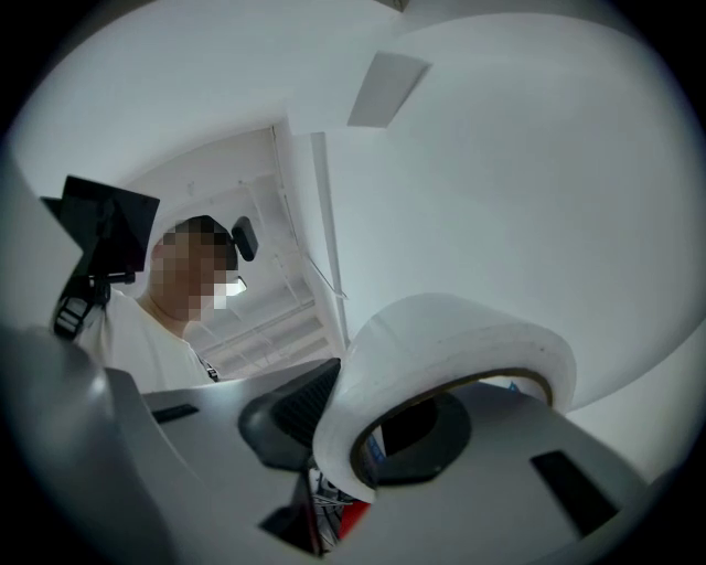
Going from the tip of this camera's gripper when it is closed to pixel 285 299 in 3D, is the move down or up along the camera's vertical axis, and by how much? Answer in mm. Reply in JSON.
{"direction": "down", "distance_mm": 374}

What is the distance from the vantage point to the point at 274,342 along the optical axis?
12.424ft

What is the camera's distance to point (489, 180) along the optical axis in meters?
0.283

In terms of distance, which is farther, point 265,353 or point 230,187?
point 265,353

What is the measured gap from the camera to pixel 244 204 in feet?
5.756

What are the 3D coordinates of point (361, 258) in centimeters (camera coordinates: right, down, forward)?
(4.0, -12.7, 105.8)

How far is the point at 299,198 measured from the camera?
1.422 meters

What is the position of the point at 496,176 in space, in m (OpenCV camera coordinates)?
(0.311, -0.225, 0.263)

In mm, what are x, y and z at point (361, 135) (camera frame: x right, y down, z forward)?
(25, -580, 549)

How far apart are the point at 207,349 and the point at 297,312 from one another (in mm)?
2072

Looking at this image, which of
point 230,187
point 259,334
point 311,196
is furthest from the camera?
point 259,334

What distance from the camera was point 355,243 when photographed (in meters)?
1.027

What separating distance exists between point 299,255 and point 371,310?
191.4 centimetres

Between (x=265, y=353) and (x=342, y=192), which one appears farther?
(x=265, y=353)

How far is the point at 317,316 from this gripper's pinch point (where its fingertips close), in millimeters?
4255

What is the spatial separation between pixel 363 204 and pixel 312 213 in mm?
668

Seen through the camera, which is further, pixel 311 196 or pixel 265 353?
pixel 265 353

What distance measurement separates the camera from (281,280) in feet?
9.423

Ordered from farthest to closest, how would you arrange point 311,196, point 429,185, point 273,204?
point 273,204 → point 311,196 → point 429,185

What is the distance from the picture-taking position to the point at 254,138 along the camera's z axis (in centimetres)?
124.7

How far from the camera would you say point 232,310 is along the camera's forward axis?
2.585 meters

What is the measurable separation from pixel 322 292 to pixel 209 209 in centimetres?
185.5

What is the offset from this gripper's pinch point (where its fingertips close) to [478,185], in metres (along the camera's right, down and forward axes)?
(0.301, -0.274, 0.206)

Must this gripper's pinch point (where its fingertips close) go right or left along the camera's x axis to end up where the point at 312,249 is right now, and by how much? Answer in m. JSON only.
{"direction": "left", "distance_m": 0.468}

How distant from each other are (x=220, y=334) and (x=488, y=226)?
3958 mm

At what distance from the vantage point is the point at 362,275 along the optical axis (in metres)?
1.148

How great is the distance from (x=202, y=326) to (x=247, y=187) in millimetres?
2389
